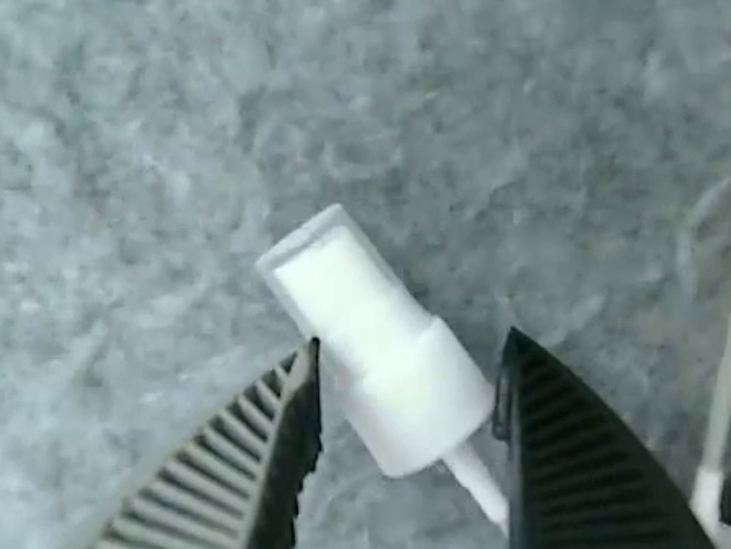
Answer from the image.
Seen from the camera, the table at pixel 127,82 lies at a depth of 4.9 in.
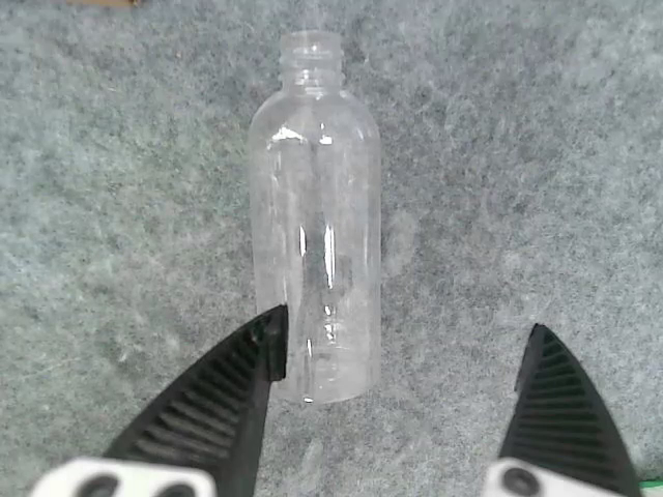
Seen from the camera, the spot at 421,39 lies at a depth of 6.6 in.
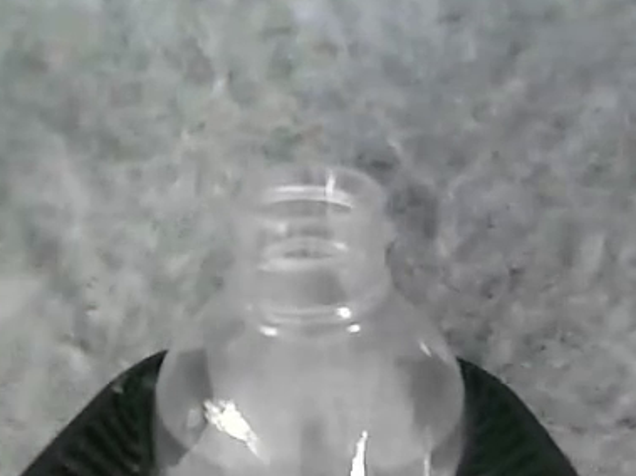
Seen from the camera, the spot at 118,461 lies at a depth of 3.9 in.
